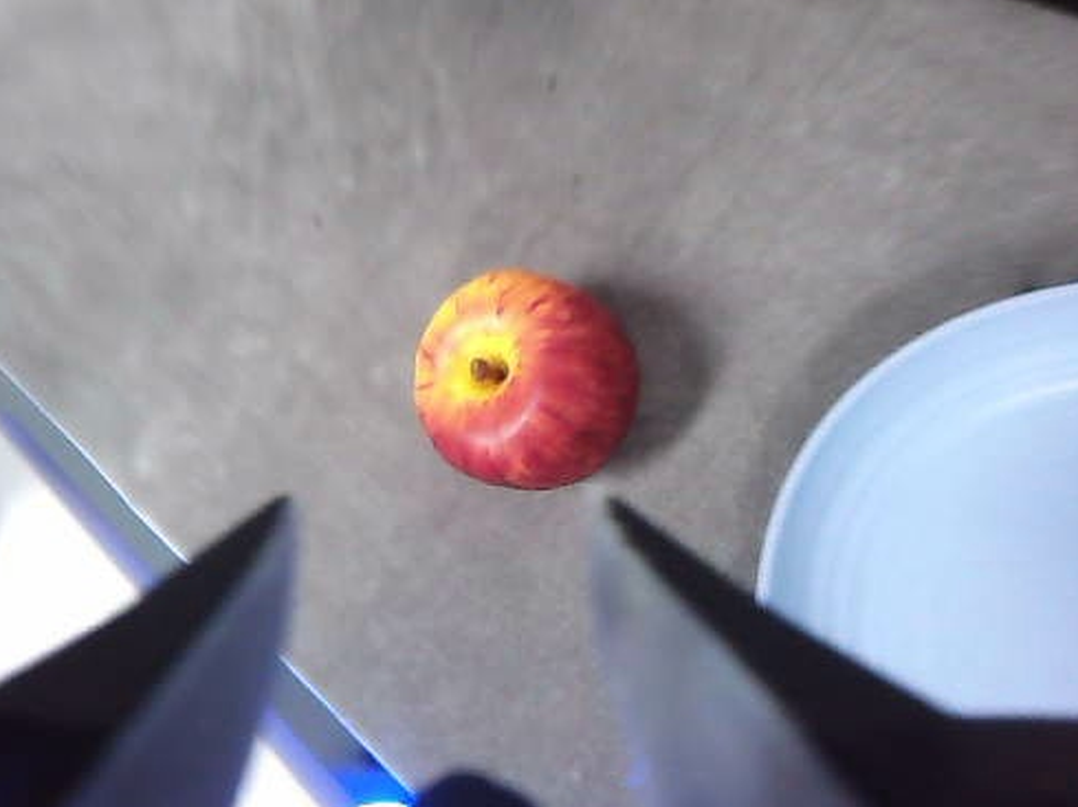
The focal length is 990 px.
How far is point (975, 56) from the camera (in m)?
0.34
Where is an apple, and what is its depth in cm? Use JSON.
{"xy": [526, 377], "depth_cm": 30.9}
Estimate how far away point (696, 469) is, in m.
0.34
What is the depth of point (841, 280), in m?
0.34
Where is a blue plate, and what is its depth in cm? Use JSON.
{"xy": [984, 509], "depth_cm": 29.9}
